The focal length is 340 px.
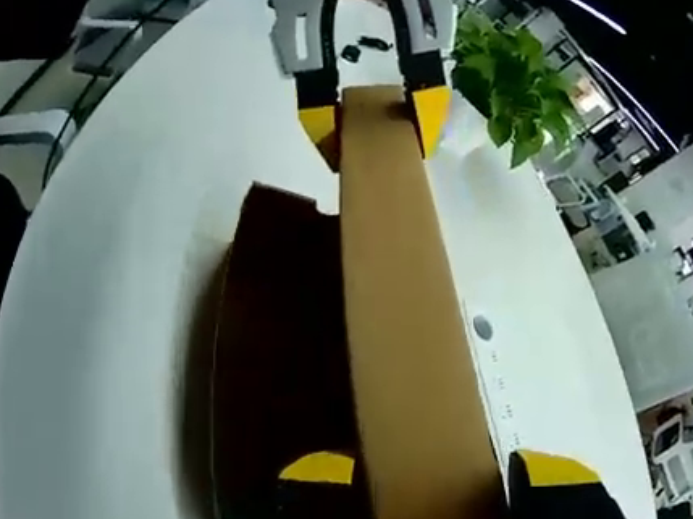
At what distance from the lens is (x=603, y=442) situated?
0.457 meters

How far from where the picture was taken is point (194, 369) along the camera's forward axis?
0.860ft

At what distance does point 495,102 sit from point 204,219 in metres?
0.514

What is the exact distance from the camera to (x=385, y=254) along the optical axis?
127 millimetres

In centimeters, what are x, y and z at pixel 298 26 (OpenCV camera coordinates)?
(-3.3, -12.3, 15.0)

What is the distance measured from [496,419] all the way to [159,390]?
39.3 centimetres

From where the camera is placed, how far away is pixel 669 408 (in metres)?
1.405

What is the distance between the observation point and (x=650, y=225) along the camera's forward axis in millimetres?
3549

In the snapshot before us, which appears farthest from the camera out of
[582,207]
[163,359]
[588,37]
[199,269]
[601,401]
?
[588,37]

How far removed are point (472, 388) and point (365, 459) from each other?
3.9 centimetres

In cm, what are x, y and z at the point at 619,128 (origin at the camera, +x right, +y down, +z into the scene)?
(421.7, -235.5, 393.9)

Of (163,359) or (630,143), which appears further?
(630,143)

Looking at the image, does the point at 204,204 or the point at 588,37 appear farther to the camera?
the point at 588,37

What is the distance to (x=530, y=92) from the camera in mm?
519

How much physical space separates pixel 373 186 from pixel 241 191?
0.276m

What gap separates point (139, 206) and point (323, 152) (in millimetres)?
239

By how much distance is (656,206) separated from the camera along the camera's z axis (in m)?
3.464

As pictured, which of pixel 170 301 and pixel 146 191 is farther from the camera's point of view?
pixel 146 191

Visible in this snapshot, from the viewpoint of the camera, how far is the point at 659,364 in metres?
0.614

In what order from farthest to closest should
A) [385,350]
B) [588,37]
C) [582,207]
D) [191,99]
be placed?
1. [588,37]
2. [582,207]
3. [191,99]
4. [385,350]

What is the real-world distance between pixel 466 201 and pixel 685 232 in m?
5.205

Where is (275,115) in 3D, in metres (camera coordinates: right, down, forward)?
(-0.120, -0.224, 0.496)

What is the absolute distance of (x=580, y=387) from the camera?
0.508 meters
